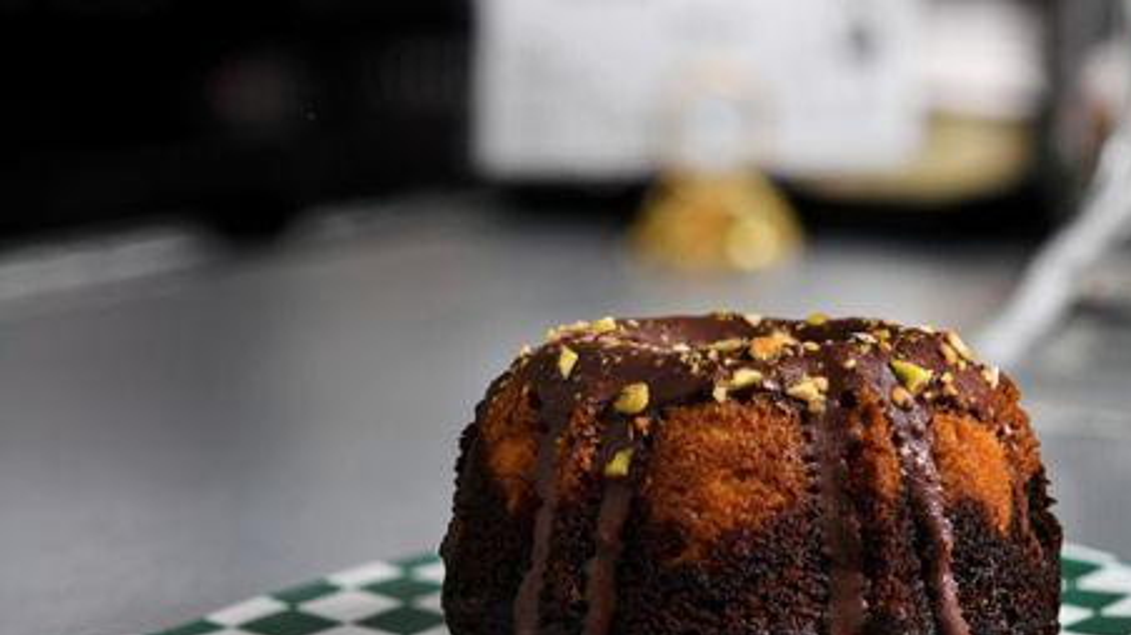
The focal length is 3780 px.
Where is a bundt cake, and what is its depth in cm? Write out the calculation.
Pixel: (749, 538)
Opposite edges: (444, 553), (1054, 528)
Span in the image = √((1054 − 444)² + (553 − 528)²) = 611 px
True span ≈ 10.6 cm
Depth = focal length × true span ÷ span in the image = 3780 × 10.6 ÷ 611 = 65.6 cm
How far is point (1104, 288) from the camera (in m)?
1.021
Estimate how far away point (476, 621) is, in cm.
66.8
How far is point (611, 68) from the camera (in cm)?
133.1
